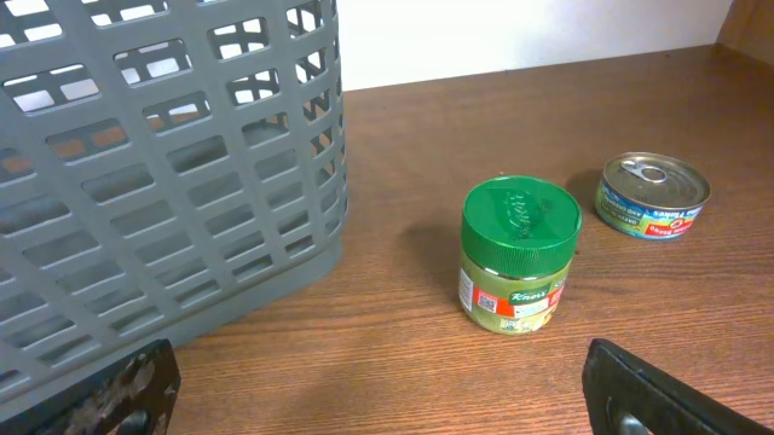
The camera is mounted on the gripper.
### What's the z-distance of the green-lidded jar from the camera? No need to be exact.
0.20 metres, roughly.

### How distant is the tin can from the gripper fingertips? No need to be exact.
It's 0.30 metres.

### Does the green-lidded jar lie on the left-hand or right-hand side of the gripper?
right

